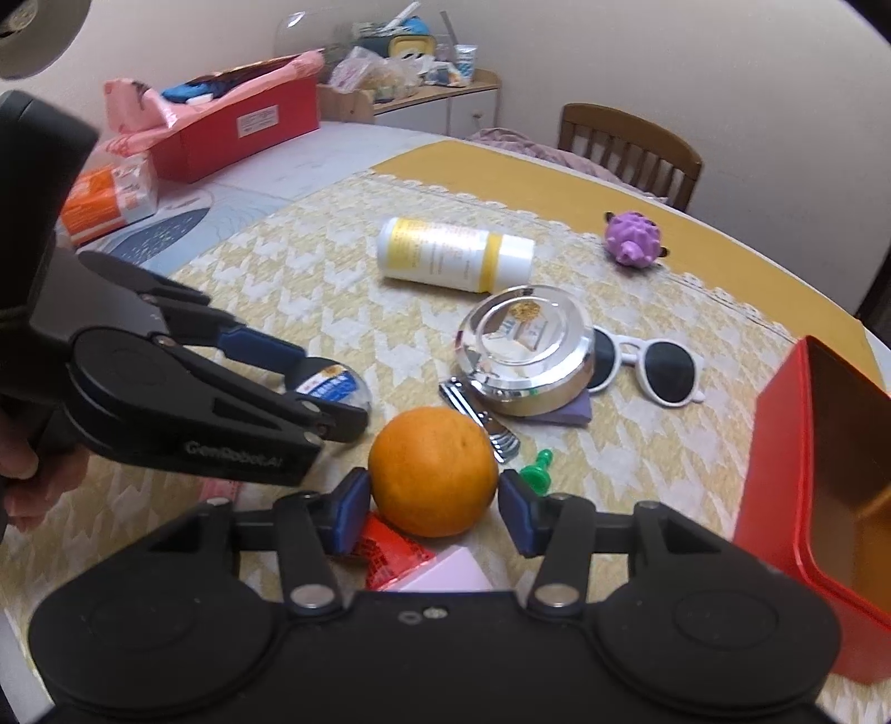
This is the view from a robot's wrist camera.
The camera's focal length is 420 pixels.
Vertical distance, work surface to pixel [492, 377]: 26mm
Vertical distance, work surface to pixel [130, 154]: 86mm
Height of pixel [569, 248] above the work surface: 0mm
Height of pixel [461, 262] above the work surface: 31mm
